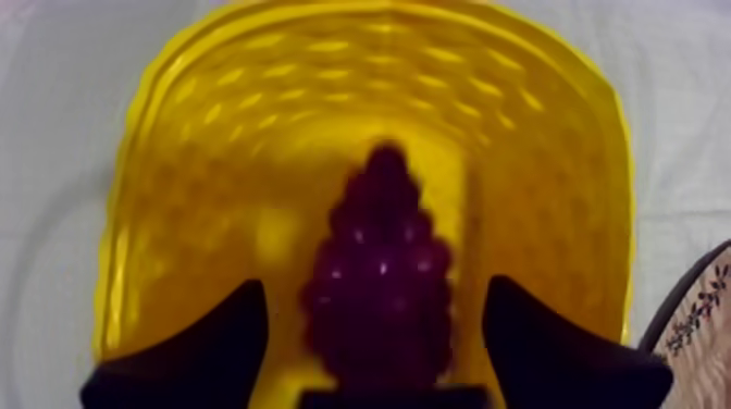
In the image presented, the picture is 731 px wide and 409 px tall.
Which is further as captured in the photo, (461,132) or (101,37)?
(101,37)

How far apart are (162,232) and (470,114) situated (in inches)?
6.46

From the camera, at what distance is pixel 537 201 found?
0.19m

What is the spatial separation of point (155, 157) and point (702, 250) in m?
0.35

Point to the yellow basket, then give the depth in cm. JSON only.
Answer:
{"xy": [218, 131], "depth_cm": 19.7}

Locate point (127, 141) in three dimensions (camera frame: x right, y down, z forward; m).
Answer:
(-0.088, -0.024, 0.137)

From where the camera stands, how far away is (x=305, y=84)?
8.22 inches

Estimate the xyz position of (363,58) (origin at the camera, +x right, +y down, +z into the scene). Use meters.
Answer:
(-0.001, -0.071, 0.192)

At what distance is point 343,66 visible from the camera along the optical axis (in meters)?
0.20

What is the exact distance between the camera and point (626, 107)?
0.836 feet

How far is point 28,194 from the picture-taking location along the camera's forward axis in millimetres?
253

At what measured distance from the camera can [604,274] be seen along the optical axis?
0.14 metres

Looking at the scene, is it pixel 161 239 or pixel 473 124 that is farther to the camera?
pixel 473 124

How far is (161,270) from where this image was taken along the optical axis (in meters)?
0.17

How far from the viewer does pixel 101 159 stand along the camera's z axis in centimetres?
25.6

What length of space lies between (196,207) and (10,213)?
21.6 centimetres

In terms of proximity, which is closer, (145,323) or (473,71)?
(145,323)

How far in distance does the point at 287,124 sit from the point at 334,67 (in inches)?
2.06
